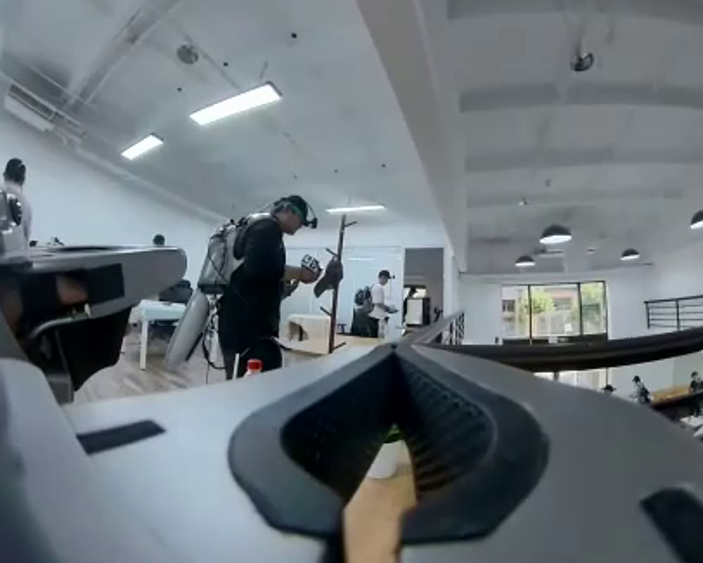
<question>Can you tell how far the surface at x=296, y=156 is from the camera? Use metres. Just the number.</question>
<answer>4.88</answer>
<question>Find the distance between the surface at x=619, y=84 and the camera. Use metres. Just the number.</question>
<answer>1.64</answer>
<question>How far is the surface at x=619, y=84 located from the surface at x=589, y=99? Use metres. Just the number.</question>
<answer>0.46</answer>
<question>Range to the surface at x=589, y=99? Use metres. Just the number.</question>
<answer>2.06</answer>
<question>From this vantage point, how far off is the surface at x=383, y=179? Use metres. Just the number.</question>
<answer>5.44</answer>
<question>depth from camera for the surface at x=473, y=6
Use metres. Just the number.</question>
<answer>1.38</answer>
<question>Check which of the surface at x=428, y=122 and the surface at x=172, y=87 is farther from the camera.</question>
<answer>surface at x=172, y=87</answer>
